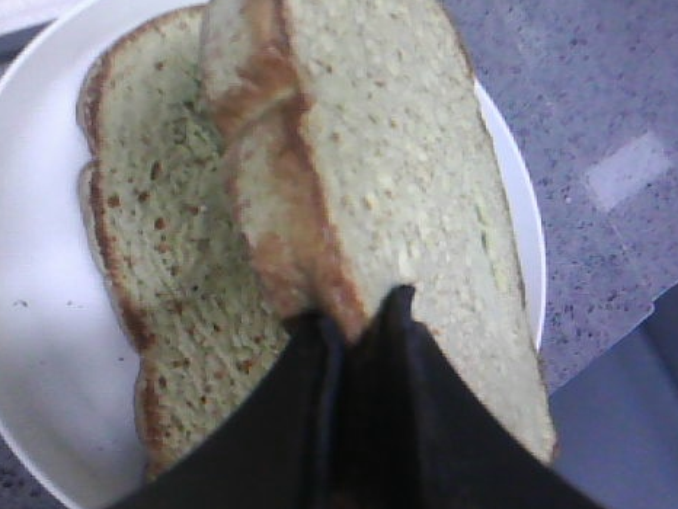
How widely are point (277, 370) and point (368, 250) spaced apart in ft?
0.093

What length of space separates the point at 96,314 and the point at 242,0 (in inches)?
4.56

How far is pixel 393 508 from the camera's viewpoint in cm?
9.1

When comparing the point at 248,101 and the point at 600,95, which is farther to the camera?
the point at 600,95

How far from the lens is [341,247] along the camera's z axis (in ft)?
0.373

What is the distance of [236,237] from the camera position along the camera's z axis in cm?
20.7

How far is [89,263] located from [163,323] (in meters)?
0.032

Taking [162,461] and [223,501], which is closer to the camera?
[223,501]

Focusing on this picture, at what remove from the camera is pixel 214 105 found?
12.6cm

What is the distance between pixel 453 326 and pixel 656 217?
206 mm

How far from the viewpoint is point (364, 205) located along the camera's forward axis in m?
0.122

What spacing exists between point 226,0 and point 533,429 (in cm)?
11.1

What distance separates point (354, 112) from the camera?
0.409 ft

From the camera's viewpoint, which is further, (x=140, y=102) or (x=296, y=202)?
(x=140, y=102)

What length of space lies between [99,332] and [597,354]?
18.5 centimetres

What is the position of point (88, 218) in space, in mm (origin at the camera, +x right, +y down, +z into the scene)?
(-69, -10, 200)

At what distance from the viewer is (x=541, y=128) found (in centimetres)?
29.0

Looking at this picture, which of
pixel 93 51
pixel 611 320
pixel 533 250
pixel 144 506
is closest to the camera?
pixel 144 506

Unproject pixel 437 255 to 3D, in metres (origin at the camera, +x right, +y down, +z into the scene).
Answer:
(0.019, 0.000, 0.139)

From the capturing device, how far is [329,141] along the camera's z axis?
0.384 ft

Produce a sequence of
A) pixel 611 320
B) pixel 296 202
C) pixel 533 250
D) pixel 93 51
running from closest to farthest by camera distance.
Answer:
pixel 296 202
pixel 93 51
pixel 533 250
pixel 611 320

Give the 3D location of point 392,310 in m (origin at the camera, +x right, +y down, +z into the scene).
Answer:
(0.009, 0.009, 0.118)

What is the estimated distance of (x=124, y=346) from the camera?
0.680 feet
